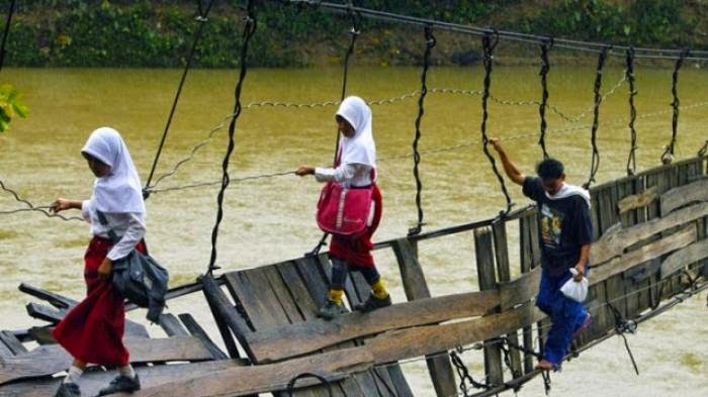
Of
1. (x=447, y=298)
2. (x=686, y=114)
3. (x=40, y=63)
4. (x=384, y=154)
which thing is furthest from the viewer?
(x=40, y=63)

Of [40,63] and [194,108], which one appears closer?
[194,108]

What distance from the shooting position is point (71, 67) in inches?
1144

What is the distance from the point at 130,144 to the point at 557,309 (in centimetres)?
1101

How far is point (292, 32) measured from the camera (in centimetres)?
3134

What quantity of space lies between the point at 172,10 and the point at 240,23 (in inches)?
36.4

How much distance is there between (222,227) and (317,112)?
827cm

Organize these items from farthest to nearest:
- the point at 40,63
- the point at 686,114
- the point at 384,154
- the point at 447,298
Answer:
1. the point at 40,63
2. the point at 686,114
3. the point at 384,154
4. the point at 447,298

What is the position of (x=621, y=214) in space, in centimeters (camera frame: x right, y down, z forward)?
(95, 6, 832)

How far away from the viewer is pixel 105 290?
525cm

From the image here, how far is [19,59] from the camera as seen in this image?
95.0 feet

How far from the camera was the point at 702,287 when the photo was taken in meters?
9.35

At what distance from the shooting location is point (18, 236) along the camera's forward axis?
42.5 feet

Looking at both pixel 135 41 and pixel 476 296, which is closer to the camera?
pixel 476 296

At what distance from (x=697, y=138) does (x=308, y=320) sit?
525 inches

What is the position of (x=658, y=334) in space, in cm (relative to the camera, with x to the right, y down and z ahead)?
(147, 66, 1130)

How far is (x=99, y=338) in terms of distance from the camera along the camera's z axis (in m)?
5.26

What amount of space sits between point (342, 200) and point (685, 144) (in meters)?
12.7

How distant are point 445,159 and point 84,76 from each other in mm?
10470

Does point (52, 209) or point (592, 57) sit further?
point (592, 57)

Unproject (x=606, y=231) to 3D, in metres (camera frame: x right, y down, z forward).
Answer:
(0.87, 0.12, 8.09)

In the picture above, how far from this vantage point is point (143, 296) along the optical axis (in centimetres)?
527

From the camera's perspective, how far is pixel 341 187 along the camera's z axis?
622 cm
